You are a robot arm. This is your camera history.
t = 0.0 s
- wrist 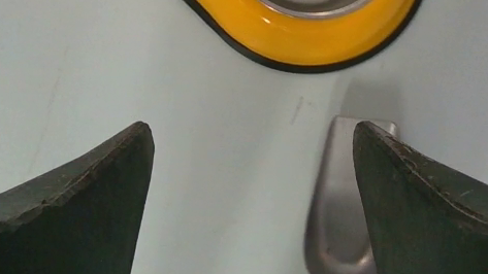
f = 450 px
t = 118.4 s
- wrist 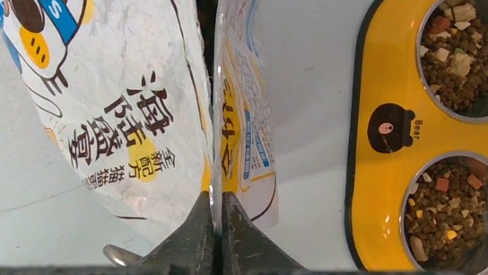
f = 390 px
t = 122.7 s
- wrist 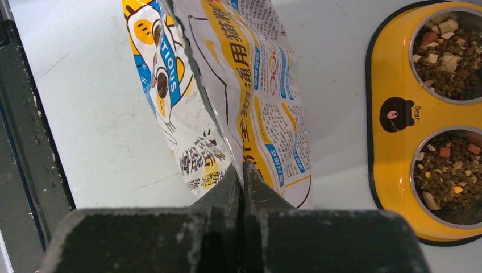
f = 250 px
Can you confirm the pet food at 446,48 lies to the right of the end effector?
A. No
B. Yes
B

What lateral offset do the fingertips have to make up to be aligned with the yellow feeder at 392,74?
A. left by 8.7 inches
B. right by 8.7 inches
B

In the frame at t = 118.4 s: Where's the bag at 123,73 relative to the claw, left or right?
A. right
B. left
B

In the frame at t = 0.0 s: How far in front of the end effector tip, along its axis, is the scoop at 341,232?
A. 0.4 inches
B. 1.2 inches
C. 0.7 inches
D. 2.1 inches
D

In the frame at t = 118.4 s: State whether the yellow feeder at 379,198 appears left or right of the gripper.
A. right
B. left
A

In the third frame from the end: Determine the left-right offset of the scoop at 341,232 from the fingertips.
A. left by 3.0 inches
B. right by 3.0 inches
B

